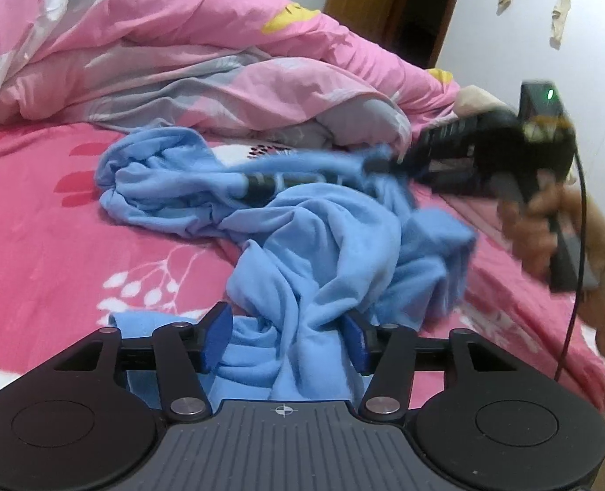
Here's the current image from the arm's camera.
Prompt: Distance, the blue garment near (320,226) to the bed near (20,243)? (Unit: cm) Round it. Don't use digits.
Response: Twenty centimetres

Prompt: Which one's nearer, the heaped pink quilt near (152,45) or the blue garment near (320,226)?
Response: The blue garment

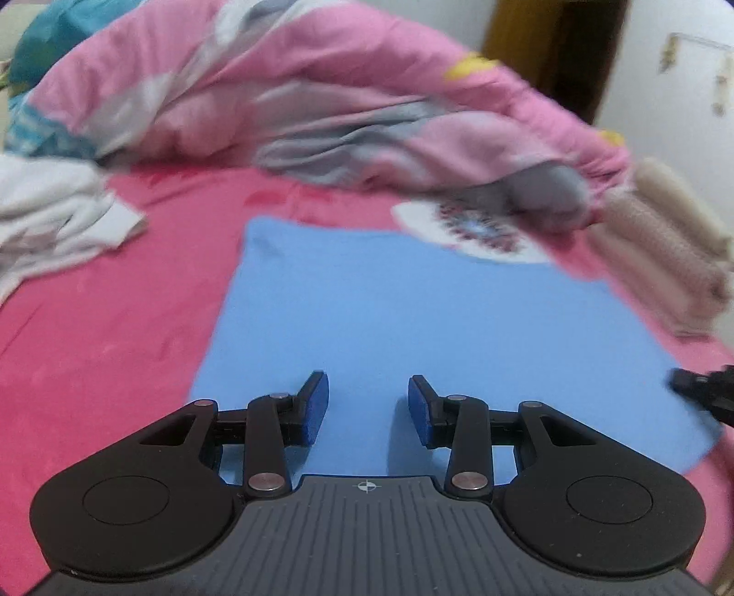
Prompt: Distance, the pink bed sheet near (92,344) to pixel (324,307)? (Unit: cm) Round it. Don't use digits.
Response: Fourteen centimetres

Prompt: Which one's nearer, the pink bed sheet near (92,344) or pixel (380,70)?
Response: The pink bed sheet near (92,344)

